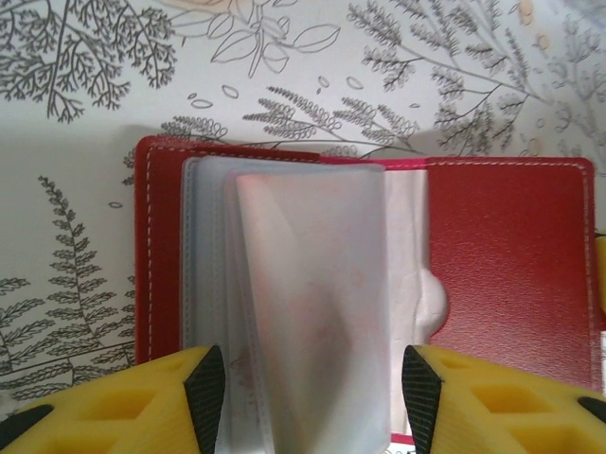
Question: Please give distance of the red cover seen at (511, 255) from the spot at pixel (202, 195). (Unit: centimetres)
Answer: I get 11 cm.

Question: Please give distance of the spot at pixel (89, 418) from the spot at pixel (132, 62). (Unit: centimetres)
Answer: I get 9 cm.

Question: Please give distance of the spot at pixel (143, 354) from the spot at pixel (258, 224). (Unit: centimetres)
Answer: I get 5 cm.

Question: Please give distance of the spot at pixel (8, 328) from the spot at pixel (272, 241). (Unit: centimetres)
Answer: I get 7 cm.

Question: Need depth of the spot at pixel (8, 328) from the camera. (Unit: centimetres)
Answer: Looks like 9 cm.

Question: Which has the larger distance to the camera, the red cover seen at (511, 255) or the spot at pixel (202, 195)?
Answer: The red cover seen at (511, 255) is further.

